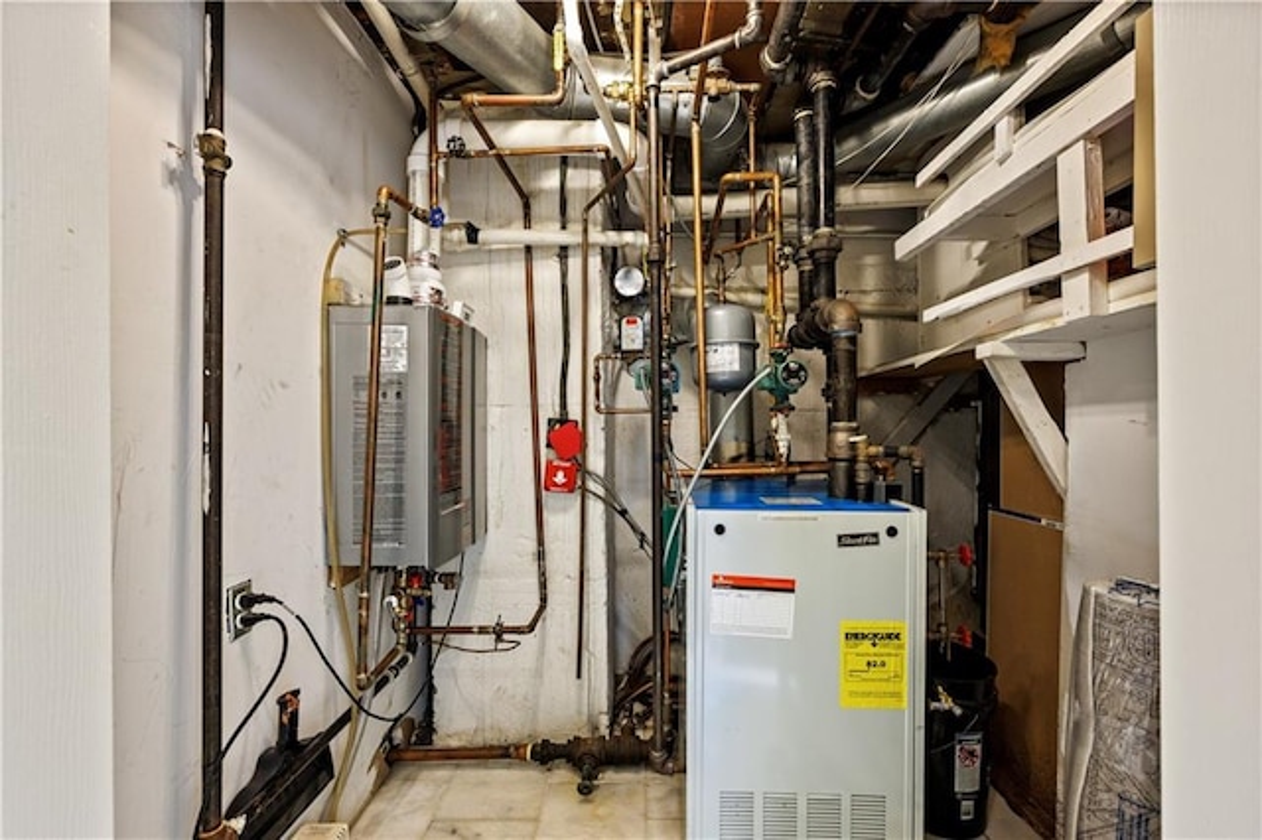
How far off is the spot at (1255, 135) from whoever took this picture?
0.60 m.
I'd like the distance from the camera to the black cable at (564, 298).
1.78 m.
Which object lies further away from the lens, the black metal pipe at (825, 186) or the tankless water heater at (411, 434)?
The black metal pipe.
Distance between the tankless water heater at (411, 434) and the black metal pipe at (825, 186) please
1.26 m.
What's the range from the camera to the vertical copper pipe at (659, 415)?
1.53 m.
Which object lies further away from the lens, the spot at (1207, 446) or the spot at (515, 411)?
The spot at (515, 411).
How far is the spot at (176, 211) from me, looking through this camera?
1.04 m.
